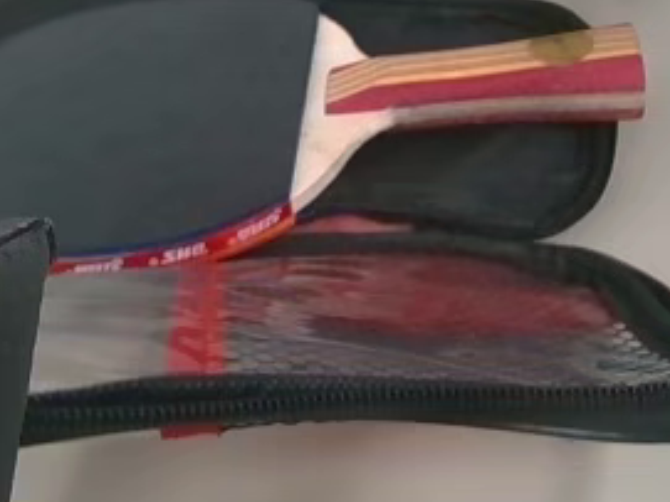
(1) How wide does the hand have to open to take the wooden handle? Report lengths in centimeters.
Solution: 2.3cm
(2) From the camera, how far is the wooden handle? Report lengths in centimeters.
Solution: 28.5cm
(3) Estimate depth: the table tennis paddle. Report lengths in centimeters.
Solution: 32.6cm
